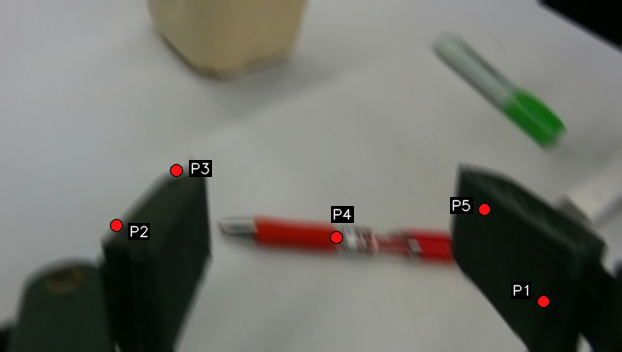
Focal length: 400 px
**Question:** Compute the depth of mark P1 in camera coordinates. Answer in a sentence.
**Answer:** Relative to the camera, mark P1 sits at a depth of 7.5 centimeters.

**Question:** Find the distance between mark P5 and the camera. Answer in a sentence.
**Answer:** The depth at mark P5 is 9.0 centimeters.

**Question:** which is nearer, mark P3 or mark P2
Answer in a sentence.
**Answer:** Of mark P3 and mark P2, the lower depth value goes to mark P2.

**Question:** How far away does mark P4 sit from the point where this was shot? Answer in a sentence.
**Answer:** The distance from the camera to mark P4 is 18.9 centimeters.

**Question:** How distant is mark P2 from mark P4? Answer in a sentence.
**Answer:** The Euclidean distance from mark P4 to mark P2 measures 10.1 centimeters.

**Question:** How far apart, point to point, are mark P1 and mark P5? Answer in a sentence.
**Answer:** distance from mark P1 to mark P5 is roughly 2.2 centimeters

